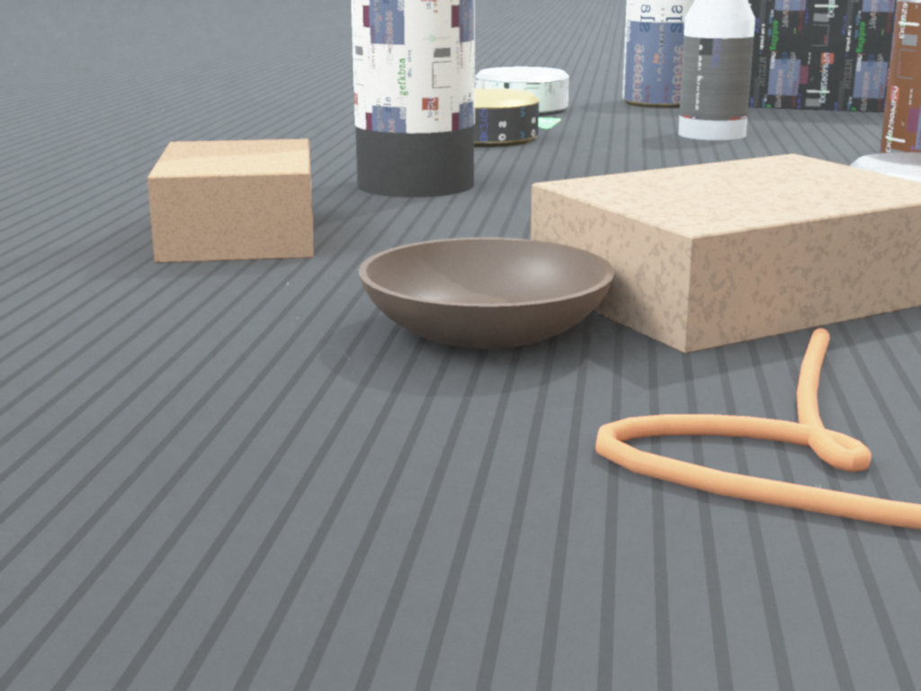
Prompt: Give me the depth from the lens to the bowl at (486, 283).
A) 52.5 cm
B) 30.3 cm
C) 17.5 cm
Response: A

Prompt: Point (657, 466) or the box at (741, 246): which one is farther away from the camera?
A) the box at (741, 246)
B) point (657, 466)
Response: A

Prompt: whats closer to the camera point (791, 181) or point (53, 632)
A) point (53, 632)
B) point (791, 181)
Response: A

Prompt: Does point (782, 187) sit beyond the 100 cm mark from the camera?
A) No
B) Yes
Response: A

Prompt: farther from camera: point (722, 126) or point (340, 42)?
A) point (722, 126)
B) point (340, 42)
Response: B

